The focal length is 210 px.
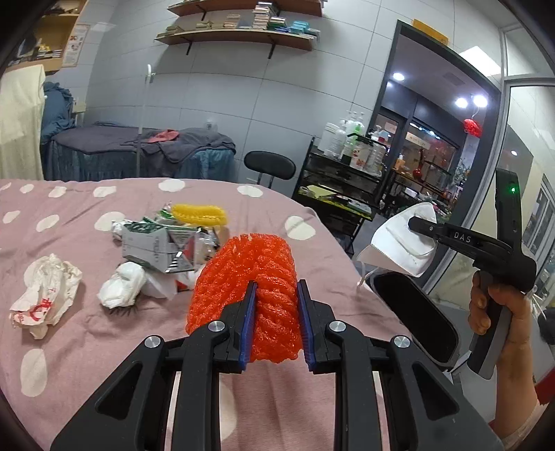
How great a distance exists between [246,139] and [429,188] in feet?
13.047

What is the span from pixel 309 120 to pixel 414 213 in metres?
1.176

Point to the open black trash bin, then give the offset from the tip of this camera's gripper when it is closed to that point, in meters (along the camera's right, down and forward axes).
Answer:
(413, 309), offset (0.384, 0.182, 0.359)

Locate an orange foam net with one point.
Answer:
[250,274]

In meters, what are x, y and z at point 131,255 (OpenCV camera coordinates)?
(-0.178, 0.027, 0.212)

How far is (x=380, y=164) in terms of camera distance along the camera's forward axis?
0.834 m

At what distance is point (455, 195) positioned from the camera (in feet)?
10.640

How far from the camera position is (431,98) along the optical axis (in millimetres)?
2909

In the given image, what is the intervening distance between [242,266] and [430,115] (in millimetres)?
5118

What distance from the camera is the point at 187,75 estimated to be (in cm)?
117.4

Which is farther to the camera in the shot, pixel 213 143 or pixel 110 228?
pixel 213 143

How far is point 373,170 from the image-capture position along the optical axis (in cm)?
83.3

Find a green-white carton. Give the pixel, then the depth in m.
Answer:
(155, 243), 0.184 m

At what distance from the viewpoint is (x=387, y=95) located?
3.269 m

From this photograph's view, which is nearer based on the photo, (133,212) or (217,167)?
(133,212)

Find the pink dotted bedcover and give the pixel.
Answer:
(86, 333)

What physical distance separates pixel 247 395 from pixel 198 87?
5.591 ft

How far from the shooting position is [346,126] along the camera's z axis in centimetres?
88.8

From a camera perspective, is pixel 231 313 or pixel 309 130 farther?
pixel 309 130

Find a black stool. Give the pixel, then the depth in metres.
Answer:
[269,165], 1.179 metres

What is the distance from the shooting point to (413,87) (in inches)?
114.48

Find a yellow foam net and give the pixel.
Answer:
(199, 212)

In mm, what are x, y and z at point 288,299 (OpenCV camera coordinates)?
(5, 34, 107)
